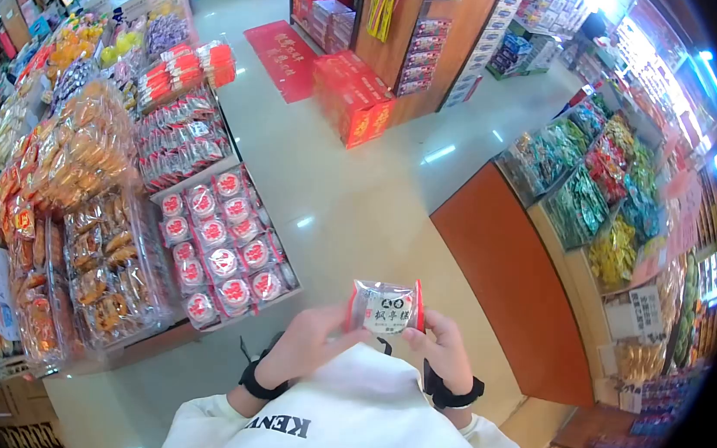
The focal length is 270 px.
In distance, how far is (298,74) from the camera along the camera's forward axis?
1.990 metres

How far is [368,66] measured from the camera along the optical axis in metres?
1.594

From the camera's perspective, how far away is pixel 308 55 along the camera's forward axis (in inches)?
81.19

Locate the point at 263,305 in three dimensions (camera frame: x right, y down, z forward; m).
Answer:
(-0.201, 0.177, 0.527)

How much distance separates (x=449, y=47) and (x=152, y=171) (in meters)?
1.818

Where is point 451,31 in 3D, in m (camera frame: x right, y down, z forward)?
(0.663, -1.272, 1.364)

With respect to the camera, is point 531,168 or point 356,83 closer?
point 531,168

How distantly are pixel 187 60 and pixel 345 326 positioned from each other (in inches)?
37.15

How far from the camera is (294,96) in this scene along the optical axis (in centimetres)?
194.5

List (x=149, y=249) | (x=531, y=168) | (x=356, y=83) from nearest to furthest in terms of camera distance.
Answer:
(x=149, y=249), (x=531, y=168), (x=356, y=83)

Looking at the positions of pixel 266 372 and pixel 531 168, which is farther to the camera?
pixel 531 168

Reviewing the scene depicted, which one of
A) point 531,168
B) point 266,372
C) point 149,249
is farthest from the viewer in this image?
point 531,168

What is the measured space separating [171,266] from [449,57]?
1917 mm

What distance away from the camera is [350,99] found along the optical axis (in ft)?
4.715

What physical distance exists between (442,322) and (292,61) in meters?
2.457

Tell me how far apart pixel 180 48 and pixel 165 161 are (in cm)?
56.2

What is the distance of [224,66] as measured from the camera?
2.241 feet

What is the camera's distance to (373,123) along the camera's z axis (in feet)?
5.423

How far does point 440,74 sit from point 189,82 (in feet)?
5.471

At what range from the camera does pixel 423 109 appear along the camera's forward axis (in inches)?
74.89

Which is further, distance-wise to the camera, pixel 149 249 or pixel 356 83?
pixel 356 83

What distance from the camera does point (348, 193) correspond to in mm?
2329

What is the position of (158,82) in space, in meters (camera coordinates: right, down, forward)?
(-0.657, -0.470, 0.604)
